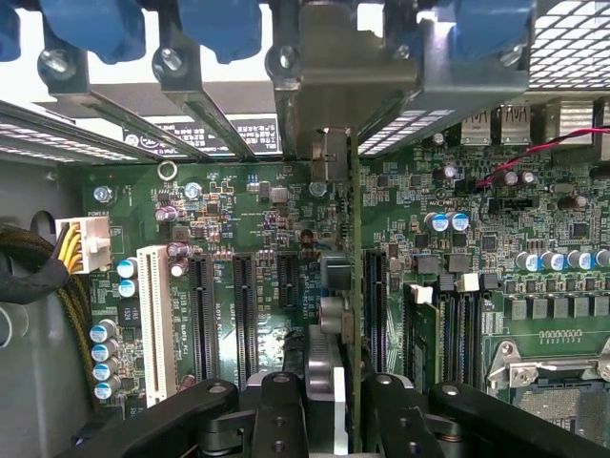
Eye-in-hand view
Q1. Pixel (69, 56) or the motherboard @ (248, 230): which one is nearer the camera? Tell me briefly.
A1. Looks like pixel (69, 56).

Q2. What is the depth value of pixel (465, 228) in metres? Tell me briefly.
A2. It's roughly 0.173 m from the lens.

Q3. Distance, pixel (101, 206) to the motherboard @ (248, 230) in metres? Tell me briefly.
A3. Straight line: 0.069 m.

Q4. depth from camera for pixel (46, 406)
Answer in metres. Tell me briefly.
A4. Around 0.155 m.

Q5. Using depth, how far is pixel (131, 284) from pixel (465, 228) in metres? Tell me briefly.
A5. About 0.156 m apart.

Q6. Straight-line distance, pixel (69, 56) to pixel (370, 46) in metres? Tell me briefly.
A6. Close to 0.053 m.

